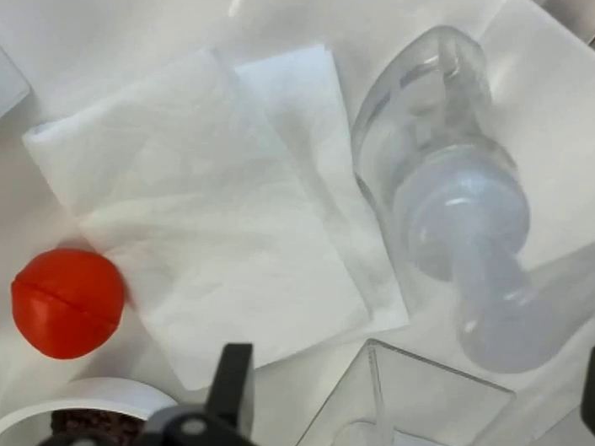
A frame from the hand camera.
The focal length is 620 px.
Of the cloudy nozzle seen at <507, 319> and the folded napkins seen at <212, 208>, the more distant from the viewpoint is the folded napkins.
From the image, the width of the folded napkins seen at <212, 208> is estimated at 14.3 centimeters.
